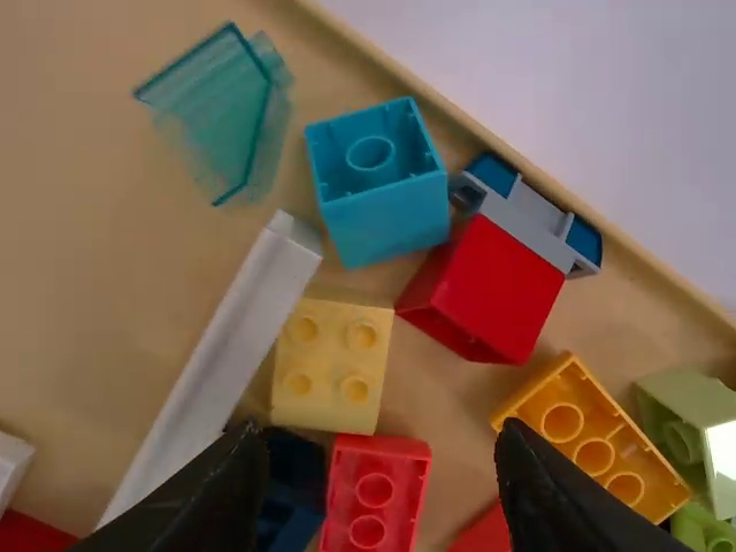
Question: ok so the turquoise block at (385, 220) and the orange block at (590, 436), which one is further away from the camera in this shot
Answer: The orange block.

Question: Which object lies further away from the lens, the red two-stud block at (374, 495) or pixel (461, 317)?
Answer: The red two-stud block at (374, 495).

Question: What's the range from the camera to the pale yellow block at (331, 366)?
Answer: 5.1 inches.

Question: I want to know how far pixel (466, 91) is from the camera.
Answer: 5.3 inches.

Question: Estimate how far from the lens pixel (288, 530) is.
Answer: 5.0 inches.

